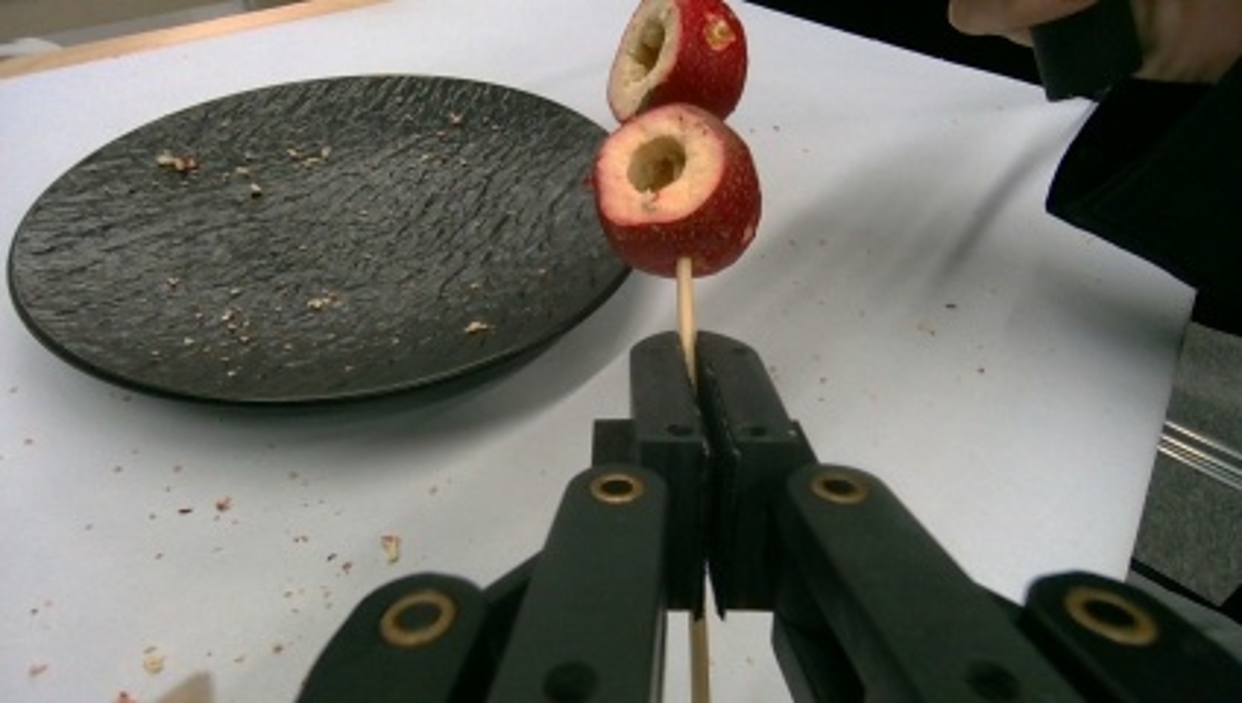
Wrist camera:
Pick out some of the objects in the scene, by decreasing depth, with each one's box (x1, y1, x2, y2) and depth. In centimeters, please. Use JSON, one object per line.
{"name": "black round plate", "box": [9, 76, 627, 404], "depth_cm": 23.0}
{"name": "red hawthorn fruit", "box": [606, 0, 747, 123], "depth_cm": 13.2}
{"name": "red hawthorn fruit", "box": [595, 103, 762, 278], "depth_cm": 11.9}

